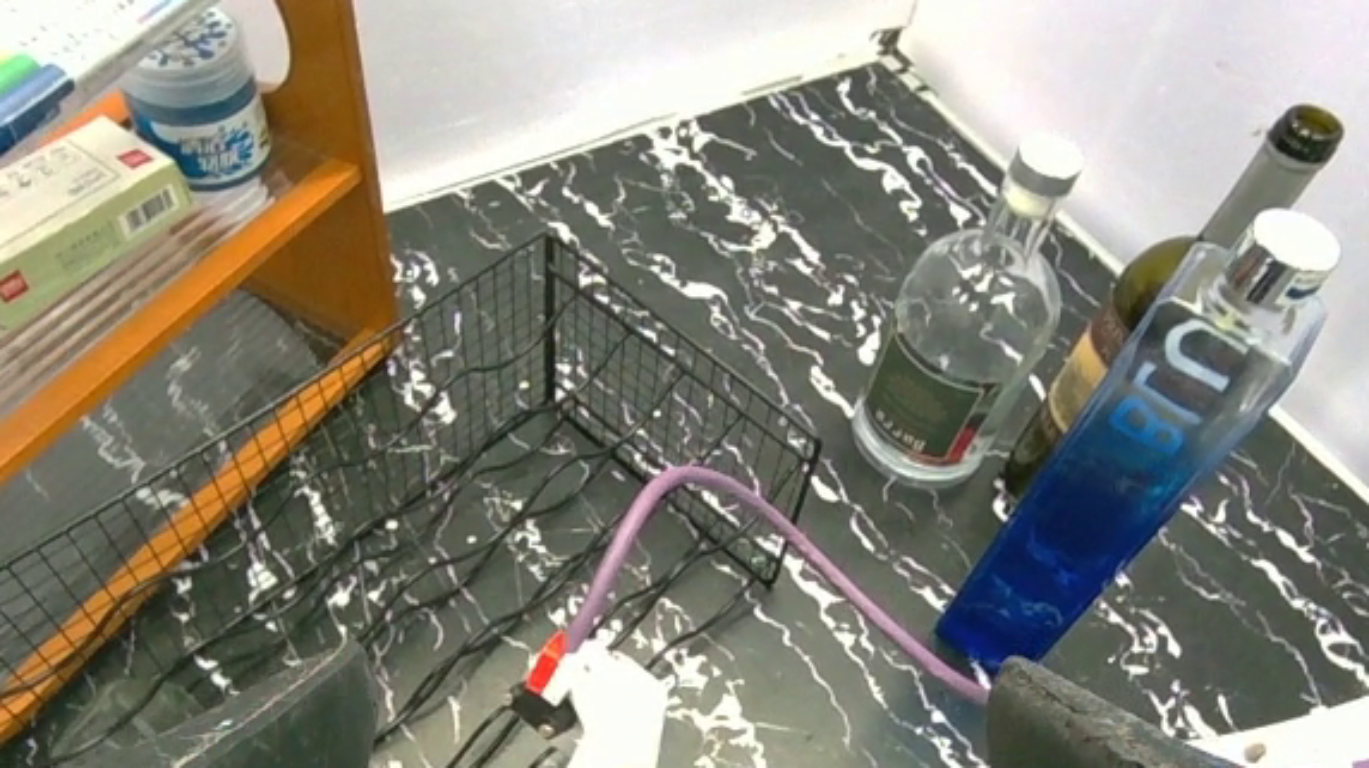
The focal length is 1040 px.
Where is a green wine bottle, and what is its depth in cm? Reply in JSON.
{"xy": [1303, 139], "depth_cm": 45.5}
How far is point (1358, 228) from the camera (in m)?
0.706
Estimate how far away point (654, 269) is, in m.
0.771
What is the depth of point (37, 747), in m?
0.527
